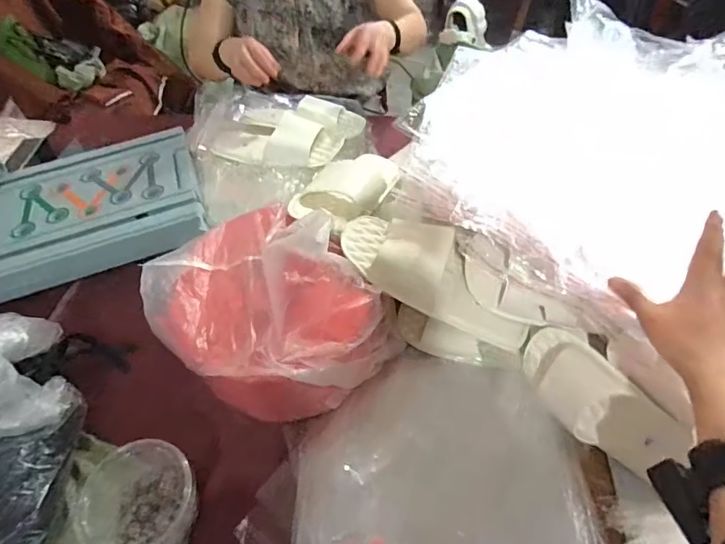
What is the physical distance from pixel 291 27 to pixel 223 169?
0.430 m

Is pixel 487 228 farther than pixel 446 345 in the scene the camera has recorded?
No

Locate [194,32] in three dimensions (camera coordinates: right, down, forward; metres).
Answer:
(-0.389, -0.557, 1.063)

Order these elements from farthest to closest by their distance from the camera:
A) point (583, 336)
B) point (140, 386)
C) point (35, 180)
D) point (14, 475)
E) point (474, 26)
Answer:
point (474, 26), point (35, 180), point (140, 386), point (583, 336), point (14, 475)

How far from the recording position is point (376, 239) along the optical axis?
61.1cm

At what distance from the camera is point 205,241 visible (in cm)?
63.7

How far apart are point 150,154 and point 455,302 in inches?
24.24

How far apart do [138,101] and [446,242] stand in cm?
154.0

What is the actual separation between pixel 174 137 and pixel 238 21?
360 mm

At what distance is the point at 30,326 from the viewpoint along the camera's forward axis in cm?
57.1

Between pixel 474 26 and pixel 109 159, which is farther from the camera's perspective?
pixel 474 26

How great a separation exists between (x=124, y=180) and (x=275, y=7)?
530 millimetres

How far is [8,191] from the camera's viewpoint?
839mm

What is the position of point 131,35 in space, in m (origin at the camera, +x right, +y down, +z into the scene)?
(-0.815, -0.836, 1.614)

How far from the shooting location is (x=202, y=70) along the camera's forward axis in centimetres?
107.1

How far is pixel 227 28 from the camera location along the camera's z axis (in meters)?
1.057

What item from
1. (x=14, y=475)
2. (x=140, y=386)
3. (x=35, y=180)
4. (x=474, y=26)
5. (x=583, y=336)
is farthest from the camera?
(x=474, y=26)

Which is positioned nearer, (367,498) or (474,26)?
(367,498)

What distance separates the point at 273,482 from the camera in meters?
0.530

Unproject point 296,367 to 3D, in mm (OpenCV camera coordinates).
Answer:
(-69, 100, 478)

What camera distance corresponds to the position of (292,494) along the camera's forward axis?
1.699 feet

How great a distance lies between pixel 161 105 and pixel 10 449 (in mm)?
1553

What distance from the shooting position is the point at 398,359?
0.607 meters
